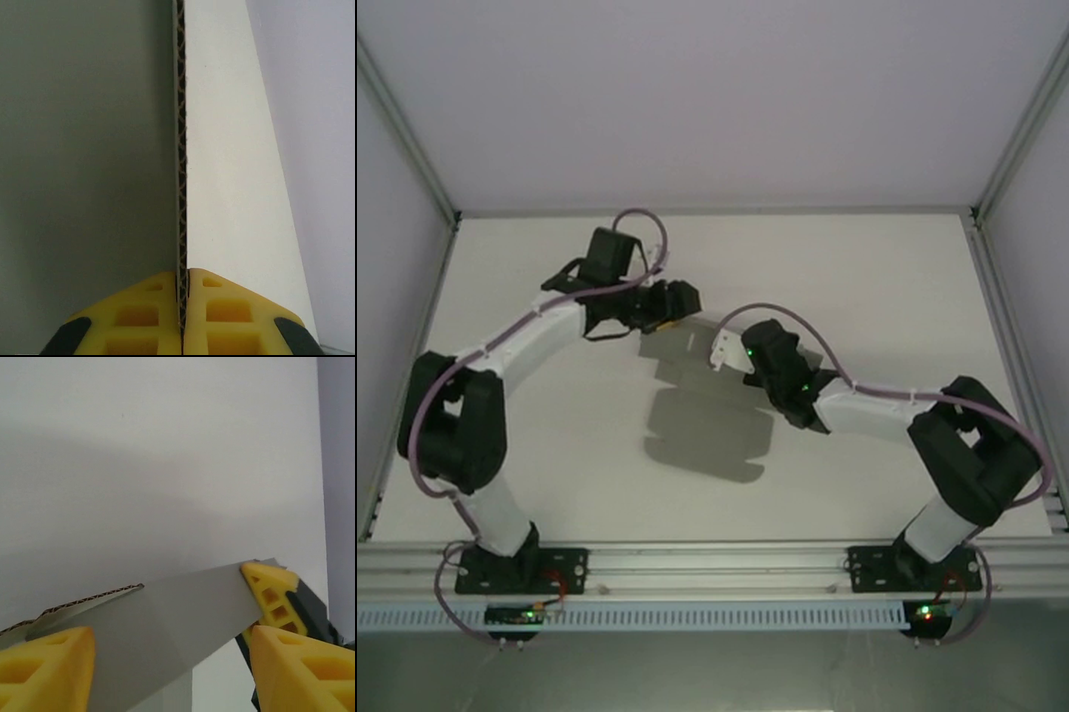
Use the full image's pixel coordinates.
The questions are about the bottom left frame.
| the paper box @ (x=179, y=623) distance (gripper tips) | 0.035 meters |
